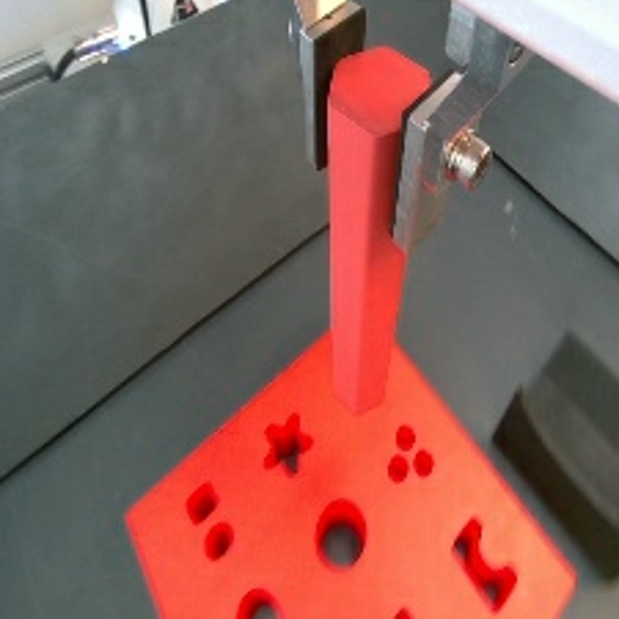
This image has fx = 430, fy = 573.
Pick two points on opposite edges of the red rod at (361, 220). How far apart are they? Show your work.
True span ≈ 15.2 cm
Edge pixels: (338, 395), (385, 49)
Apparent span = √((385 − 338)² + (395 − 49)²) = 349 px
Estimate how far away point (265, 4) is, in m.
0.461
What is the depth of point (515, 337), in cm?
44.1
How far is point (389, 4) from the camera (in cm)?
53.7
